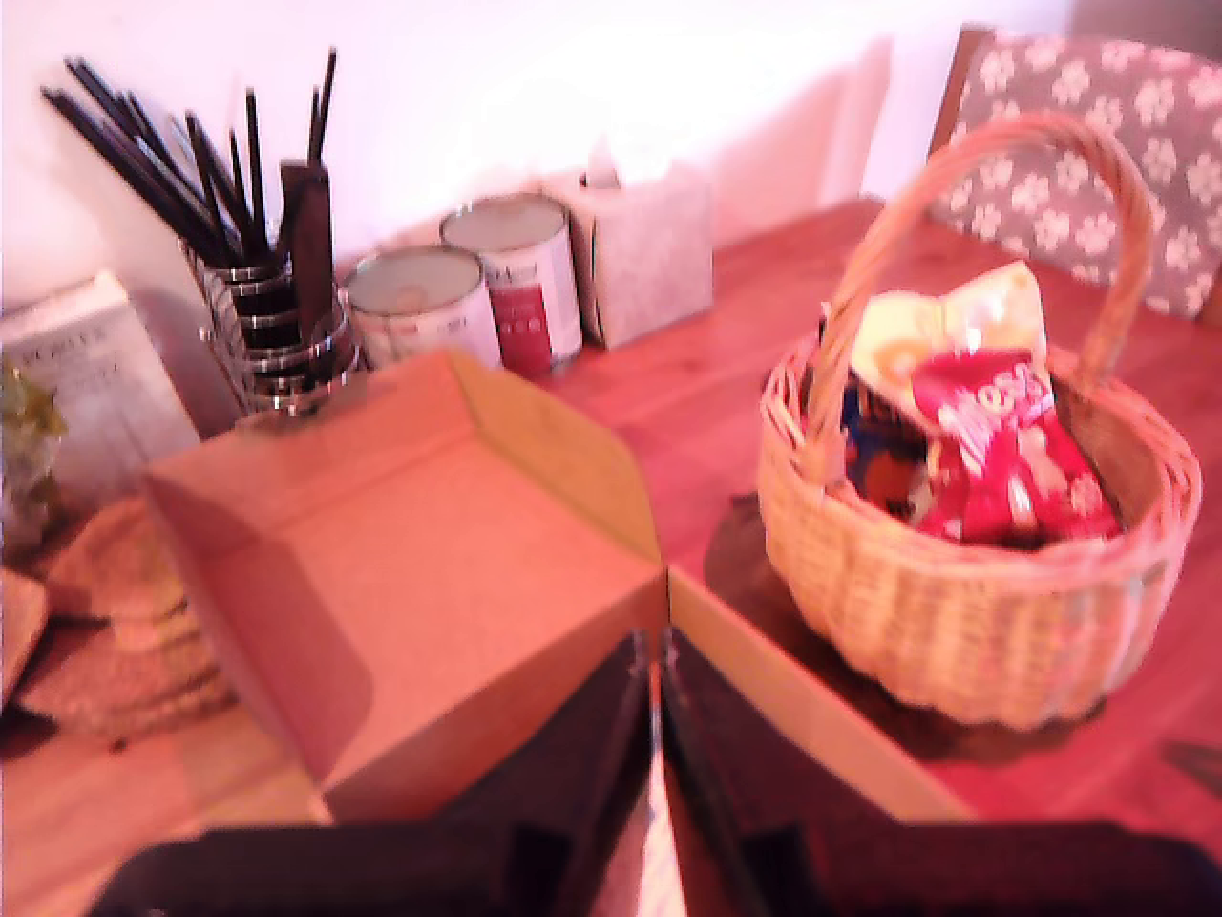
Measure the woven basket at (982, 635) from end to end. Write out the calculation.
Physical size ≈ 25.4 cm
Edge pixels: (919, 175), (1025, 729)
Size in pixels = √((1025 - 919)² + (729 - 175)²) = 564 px
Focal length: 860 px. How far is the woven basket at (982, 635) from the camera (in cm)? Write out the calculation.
Depth = focal length × physical size / size in pixels = 860 × 25.4 / 564 = 38.7 cm
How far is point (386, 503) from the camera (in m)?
0.522
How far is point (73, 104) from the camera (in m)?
0.498
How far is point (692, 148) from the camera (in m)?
0.786
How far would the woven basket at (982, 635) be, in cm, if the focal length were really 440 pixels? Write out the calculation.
Depth = focal length × physical size / size in pixels = 440 × 25.4 / 564 = 19.8 cm
